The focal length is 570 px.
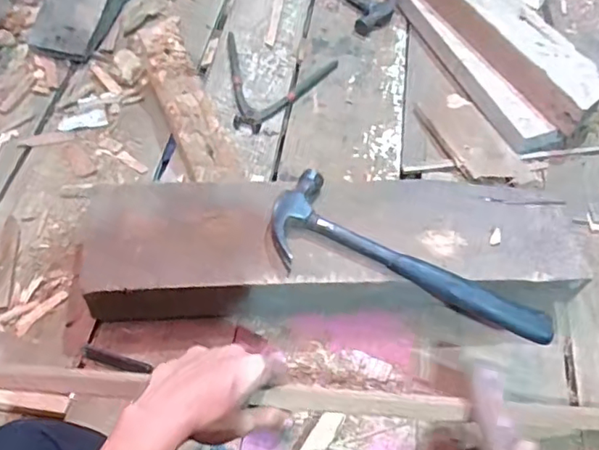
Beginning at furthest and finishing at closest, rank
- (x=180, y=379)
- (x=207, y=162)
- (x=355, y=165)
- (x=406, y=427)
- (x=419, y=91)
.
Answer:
(x=419, y=91) → (x=355, y=165) → (x=207, y=162) → (x=406, y=427) → (x=180, y=379)

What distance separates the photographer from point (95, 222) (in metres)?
0.650

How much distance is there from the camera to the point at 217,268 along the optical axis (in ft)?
2.057

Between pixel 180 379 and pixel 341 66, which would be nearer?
pixel 180 379

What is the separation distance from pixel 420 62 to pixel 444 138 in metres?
0.186

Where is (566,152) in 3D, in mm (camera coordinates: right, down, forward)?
(417, -114, 893)

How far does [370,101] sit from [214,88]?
0.252 metres

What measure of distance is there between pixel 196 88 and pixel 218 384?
0.504m

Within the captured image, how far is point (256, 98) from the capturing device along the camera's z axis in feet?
2.943

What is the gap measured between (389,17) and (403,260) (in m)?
0.610

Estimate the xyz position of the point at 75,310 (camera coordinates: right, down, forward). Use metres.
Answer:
(-0.269, 0.102, 0.683)

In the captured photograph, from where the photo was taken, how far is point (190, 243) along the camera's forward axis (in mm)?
636

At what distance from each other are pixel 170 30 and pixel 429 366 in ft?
2.024

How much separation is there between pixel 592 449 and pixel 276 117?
60.3 cm

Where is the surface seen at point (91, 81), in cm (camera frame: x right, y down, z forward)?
(-32.6, -22.5, 89.5)

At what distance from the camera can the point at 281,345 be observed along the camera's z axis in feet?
2.259

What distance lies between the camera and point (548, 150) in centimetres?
89.7

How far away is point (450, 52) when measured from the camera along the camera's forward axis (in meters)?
0.978

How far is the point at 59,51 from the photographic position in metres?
0.919

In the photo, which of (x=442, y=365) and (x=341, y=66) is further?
(x=341, y=66)

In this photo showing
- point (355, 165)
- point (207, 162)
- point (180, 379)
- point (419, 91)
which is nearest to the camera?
point (180, 379)

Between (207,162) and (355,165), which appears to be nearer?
(207,162)

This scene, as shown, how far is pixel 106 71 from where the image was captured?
35.51 inches
